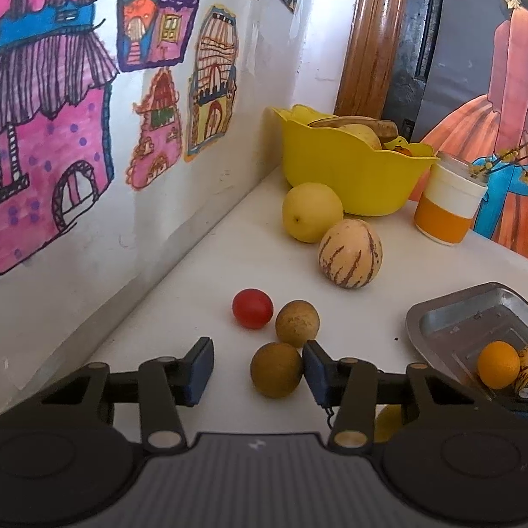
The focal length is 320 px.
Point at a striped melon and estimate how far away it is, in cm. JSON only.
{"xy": [350, 254], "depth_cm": 22.8}
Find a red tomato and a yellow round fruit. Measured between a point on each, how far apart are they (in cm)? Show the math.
Red tomato: pixel (252, 309), depth ≈ 18.7 cm
Yellow round fruit: pixel (312, 212), depth ≈ 26.6 cm
Difference across the image ≈ 8.8 cm
Depth difference = 26.6 − 18.7 = 7.9 cm
Total distance = √(difference across the image² + depth difference²) = √(8.8² + 7.9²) = 11.8 cm
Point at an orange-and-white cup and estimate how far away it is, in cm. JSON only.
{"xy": [448, 205], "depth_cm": 33.8}
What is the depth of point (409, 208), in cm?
44.3
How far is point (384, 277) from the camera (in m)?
0.274
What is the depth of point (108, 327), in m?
0.161
